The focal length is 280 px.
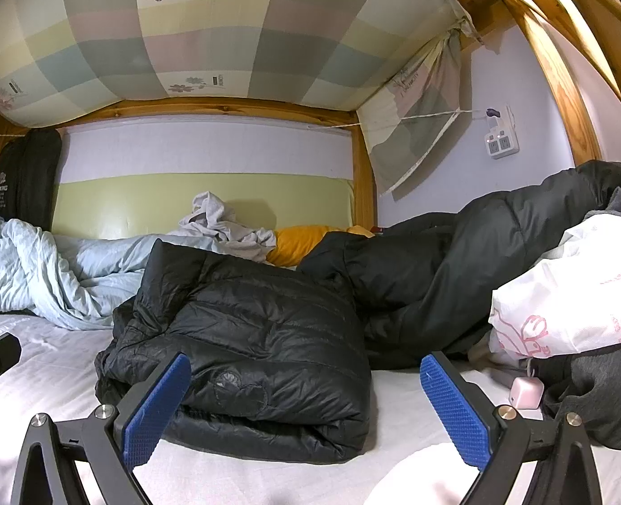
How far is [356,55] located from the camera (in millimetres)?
741

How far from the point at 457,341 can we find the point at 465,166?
2.139 feet

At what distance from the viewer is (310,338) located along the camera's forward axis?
23.3 cm

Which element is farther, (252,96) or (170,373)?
(252,96)

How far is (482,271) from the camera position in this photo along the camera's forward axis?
28.1 centimetres

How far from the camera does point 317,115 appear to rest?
121.3 cm

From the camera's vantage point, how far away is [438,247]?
388 millimetres

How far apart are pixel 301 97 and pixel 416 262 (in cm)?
99.3

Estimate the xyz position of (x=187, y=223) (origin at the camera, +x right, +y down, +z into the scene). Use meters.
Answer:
(-0.461, -0.113, 0.963)

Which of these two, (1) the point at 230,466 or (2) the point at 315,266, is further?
(2) the point at 315,266

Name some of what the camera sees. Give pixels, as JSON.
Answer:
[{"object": "light blue quilt", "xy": [37, 270]}, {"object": "white plastic bag", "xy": [575, 293]}]

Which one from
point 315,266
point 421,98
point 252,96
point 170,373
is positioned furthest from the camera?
point 252,96

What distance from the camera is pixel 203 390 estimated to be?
0.186m

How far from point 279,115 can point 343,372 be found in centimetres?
122.8

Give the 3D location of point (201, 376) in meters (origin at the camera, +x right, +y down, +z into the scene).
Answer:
(-0.086, 0.096, 0.189)

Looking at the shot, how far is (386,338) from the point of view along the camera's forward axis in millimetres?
358

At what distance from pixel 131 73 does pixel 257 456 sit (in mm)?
1120

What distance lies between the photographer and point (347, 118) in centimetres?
124.6
